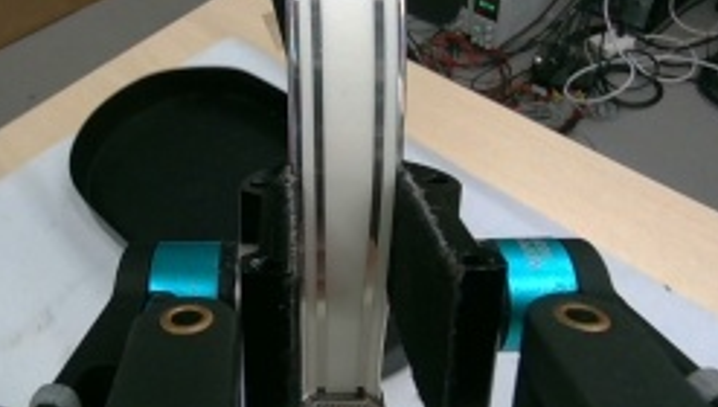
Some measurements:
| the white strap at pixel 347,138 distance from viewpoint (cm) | 9.8 |
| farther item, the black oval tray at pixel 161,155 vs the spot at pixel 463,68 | spot at pixel 463,68 |
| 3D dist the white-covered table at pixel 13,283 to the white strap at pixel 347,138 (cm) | 37.8 |
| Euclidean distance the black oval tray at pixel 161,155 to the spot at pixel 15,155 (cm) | 14.6 |
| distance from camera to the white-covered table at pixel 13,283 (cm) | 39.2 |
